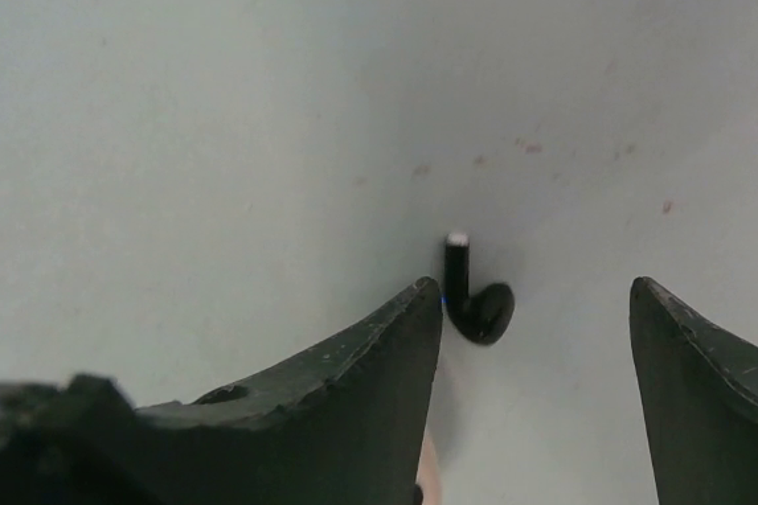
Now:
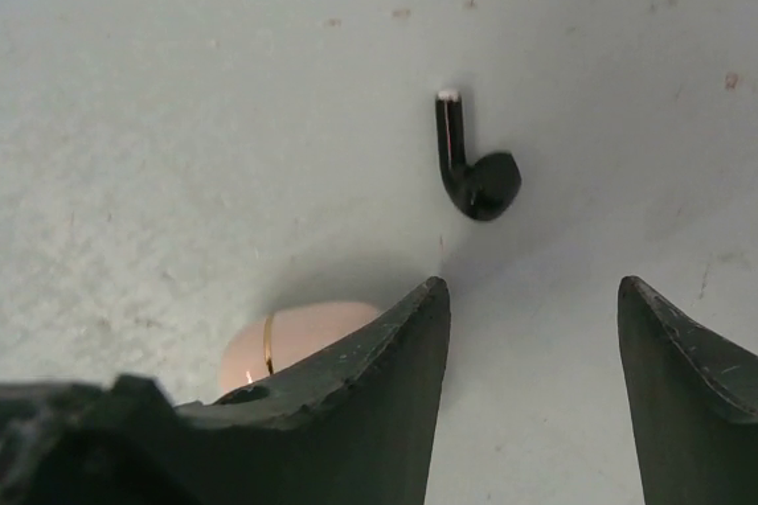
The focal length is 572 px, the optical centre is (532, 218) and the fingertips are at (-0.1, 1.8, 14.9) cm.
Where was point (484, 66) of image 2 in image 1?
[488, 213]
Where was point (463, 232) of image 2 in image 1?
[469, 356]
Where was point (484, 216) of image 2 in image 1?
[486, 338]
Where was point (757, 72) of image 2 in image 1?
[685, 198]
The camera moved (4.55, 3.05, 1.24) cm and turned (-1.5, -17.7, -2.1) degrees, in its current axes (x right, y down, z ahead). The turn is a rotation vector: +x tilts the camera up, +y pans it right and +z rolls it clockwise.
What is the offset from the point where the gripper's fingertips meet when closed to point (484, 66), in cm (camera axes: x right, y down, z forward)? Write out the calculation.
In image 1: (488, 213)
Lens distortion: small
Without the rotation = (488, 213) rotated by (1.5, 17.7, 2.1) degrees = (668, 199)
Disparity in x = 668 - 484 = 184 px
Pixels from centre = 668 - 532 = 136 px
Depth = (focal length * move right - pixels from centre * move ahead) / disparity = (572 * 4.55 - 136 * 1.24) / 184 = (2602.6 - 168.64) / 184 = 2433.96 / 184 = 13.2 cm
Right of the camera = (x - centre x) * depth / focal length = (484 - 532) * 13.2 / 572 = -1.1 cm
Down from the camera = (y - centre y) * depth / focal length = (66 - 218) * 13.2 / 572 = -3.5 cm
From the fingertips = (right, down, depth) - fingertips = (-1.1, -3.5, 13.2) - (-0.1, 1.8, 14.9) = (-1.0, -5.3, -1.7) cm
Between the fingers? no
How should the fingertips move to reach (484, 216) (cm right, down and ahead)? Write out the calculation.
In image 1: (486, 338)
Lens distortion: small
Without the rotation = (486, 338) rotated by (1.5, 17.7, 2.1) degrees = (661, 326)
Disparity in x = 661 - 484 = 177 px
Pixels from centre = 661 - 532 = 129 px
Depth = (focal length * move right - pixels from centre * move ahead) / disparity = (572 * 4.55 - 129 * 1.24) / 177 = (2602.6 - 159.96) / 177 = 2442.64 / 177 = 13.8 cm
Right of the camera = (x - centre x) * depth / focal length = (484 - 532) * 13.8 / 572 = -1.2 cm
Down from the camera = (y - centre y) * depth / focal length = (216 - 218) * 13.8 / 572 = 0.0 cm
From the fingertips = (right, down, depth) - fingertips = (-1.2, 0.0, 13.8) - (-0.1, 1.8, 14.9) = (-1.1, -1.8, -1.1) cm
Between the fingers? no
